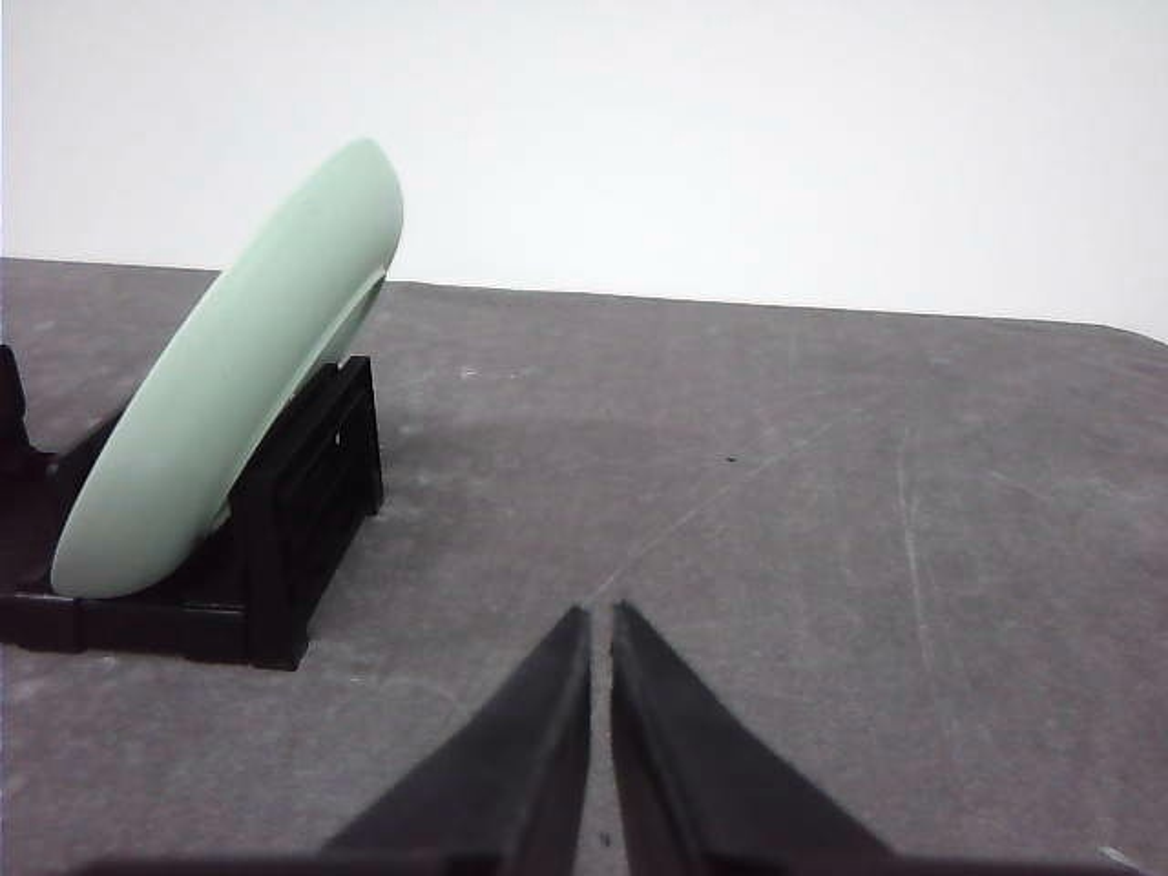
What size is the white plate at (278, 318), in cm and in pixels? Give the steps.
Real size ≈ 17.4 cm
Opposite edges: (76, 596), (388, 164)
Apparent size = √((388 - 76)² + (596 - 164)²) = 533 px
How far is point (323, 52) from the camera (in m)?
0.648
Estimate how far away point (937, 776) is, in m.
0.276
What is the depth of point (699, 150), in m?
0.671
